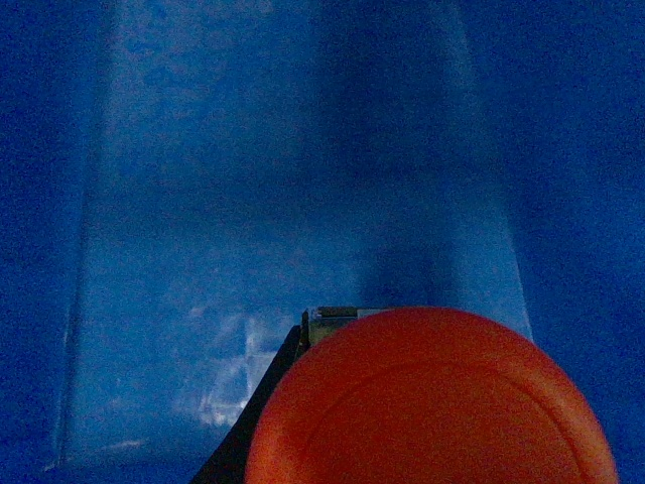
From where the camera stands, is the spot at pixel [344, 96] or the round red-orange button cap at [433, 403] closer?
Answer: round red-orange button cap at [433, 403]
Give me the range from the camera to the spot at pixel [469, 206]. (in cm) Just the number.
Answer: 27
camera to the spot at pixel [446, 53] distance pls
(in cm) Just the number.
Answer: 31
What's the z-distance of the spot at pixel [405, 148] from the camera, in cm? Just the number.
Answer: 29
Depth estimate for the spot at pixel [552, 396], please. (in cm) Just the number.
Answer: 6
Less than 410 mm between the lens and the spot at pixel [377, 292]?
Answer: Yes.
